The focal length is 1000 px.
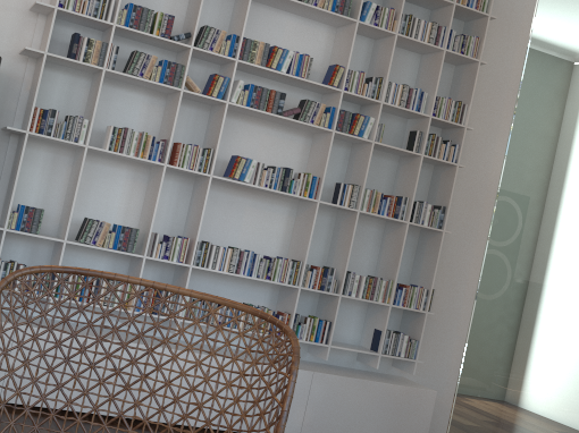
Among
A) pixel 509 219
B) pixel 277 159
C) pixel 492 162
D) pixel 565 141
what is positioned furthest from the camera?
pixel 492 162

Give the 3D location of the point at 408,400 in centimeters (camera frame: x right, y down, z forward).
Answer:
(55, 85, 461)

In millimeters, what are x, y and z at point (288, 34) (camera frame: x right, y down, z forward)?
(-1, -850, 4686)

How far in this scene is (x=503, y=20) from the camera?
510 cm

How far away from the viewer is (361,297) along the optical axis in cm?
466

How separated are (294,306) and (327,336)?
222mm

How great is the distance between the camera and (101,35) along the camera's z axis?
4381 mm

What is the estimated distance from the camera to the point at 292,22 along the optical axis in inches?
184

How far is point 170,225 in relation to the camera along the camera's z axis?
4.53 metres

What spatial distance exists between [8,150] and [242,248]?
1118 mm

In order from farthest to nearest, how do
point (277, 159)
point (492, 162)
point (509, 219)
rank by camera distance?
point (492, 162) → point (277, 159) → point (509, 219)

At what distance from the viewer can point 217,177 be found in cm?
436

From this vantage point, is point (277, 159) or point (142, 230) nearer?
point (142, 230)

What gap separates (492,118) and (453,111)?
41cm

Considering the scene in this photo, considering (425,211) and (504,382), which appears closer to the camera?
(504,382)

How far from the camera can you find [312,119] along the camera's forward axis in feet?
14.8

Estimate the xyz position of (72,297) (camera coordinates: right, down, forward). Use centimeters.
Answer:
(-46, 17, 217)

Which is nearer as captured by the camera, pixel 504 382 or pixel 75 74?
pixel 504 382

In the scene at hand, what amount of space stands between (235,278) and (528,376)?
2507 millimetres

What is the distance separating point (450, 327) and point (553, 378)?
9.51 feet

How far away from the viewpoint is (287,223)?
15.5ft

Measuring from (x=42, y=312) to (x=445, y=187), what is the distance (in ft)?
9.83

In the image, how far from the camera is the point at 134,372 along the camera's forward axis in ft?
13.6
